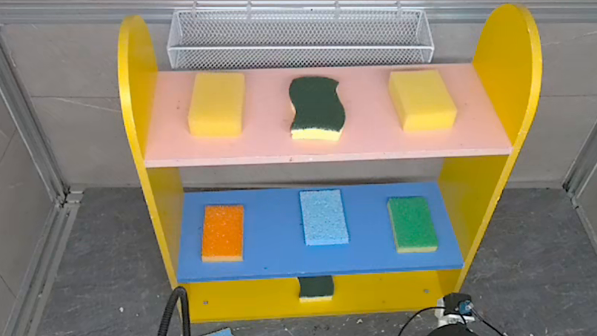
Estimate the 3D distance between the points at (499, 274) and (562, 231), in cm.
19.9
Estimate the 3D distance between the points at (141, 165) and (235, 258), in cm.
26.6
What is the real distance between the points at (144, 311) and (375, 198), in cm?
48.6
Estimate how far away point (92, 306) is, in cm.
103.6
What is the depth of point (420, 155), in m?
0.717
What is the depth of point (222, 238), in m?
0.932
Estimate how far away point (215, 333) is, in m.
0.974
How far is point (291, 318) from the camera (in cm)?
102.1
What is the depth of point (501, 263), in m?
1.102
